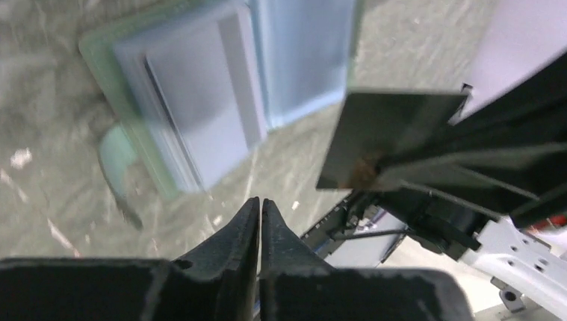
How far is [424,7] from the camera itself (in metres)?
0.317

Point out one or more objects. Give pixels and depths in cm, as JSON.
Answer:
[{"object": "green cover", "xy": [116, 88], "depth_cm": 14.1}]

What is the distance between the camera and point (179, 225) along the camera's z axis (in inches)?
8.66

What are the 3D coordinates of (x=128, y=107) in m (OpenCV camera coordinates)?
(-0.073, -0.025, 0.149)

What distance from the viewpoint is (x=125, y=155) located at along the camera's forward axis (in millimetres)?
162

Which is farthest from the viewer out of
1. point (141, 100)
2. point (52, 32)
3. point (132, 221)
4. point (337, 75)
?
point (337, 75)

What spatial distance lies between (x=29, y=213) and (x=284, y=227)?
12.1cm

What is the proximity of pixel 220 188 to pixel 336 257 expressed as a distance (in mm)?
391

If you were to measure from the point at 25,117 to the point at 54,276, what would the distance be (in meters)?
0.121

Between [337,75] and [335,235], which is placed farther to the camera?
[335,235]

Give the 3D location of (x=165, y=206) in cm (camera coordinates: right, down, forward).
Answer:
(-7.5, 2.9, 20.2)

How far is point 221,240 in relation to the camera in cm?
9.3

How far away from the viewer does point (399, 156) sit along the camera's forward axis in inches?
6.87

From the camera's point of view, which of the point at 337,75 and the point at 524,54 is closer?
the point at 337,75

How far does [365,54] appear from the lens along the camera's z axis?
282mm

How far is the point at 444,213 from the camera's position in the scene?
0.434 m

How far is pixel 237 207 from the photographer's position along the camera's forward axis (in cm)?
25.9

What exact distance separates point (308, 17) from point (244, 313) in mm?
155
